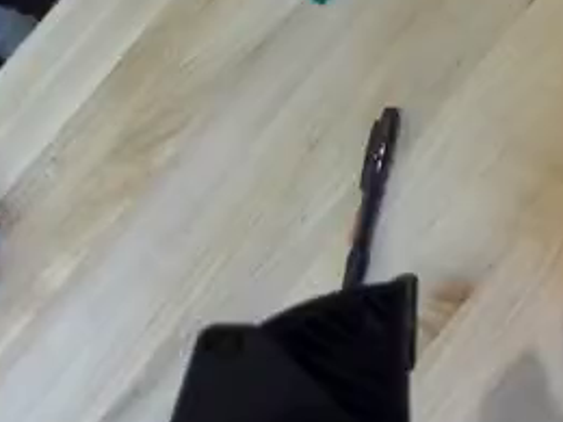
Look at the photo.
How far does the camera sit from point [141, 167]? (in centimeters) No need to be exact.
56 centimetres, roughly.
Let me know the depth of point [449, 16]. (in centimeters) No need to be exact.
The camera is 50 centimetres from point [449, 16].
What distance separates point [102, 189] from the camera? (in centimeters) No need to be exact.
Maybe 57 centimetres.
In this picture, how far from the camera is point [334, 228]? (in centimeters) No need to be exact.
49 centimetres or so.
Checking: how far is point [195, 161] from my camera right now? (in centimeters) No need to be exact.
Its depth is about 55 centimetres.
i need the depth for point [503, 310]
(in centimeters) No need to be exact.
43 centimetres or so.
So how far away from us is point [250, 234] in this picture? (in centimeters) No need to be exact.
Its depth is about 51 centimetres.
